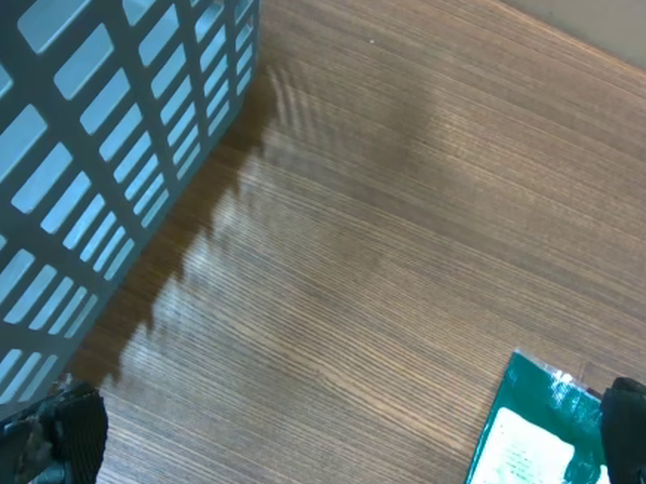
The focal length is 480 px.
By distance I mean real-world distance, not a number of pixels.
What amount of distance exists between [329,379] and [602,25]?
1.291ft

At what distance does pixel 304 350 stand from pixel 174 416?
0.294ft

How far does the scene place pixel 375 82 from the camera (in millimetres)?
401

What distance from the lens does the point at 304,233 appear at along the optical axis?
13.81 inches

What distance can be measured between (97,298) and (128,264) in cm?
2.9

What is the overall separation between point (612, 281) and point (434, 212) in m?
0.146

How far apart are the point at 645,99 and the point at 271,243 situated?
0.357 metres

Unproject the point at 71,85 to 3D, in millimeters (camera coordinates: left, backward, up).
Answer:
(84, -166, 53)

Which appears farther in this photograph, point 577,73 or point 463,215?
point 577,73

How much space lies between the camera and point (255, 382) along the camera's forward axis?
12.37 inches

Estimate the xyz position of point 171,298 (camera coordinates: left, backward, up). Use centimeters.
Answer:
(10.1, -33.0, -3.8)

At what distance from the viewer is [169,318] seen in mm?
325

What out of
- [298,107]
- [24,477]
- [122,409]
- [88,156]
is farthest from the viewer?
[298,107]

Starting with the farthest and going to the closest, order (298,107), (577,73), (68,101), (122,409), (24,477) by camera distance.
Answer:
(577,73) → (298,107) → (122,409) → (68,101) → (24,477)

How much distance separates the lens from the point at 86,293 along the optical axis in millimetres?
262

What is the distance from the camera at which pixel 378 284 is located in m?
0.340

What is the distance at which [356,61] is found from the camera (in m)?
0.407

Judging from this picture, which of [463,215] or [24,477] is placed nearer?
[24,477]

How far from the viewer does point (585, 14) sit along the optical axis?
414 mm

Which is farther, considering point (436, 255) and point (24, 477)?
point (436, 255)

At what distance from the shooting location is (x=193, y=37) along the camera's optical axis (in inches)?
9.00

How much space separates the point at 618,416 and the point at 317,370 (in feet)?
0.812

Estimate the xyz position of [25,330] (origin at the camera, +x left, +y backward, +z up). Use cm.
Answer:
(12.8, -21.7, -3.9)
